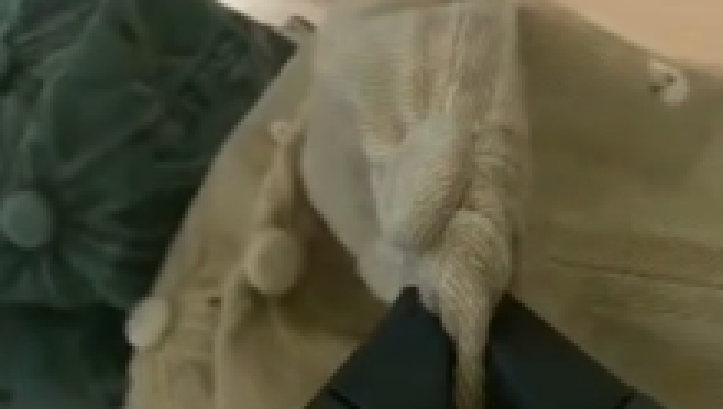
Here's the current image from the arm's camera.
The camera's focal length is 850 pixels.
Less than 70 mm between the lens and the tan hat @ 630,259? No
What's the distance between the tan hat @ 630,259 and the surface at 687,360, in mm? 22 mm
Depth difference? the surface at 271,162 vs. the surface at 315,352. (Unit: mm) 35 mm
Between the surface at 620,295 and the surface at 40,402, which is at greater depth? The surface at 40,402
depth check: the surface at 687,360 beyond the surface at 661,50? No
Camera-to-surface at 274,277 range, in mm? 208 mm
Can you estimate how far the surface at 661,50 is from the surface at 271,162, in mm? 208 mm
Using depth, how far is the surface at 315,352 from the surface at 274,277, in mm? 21 mm
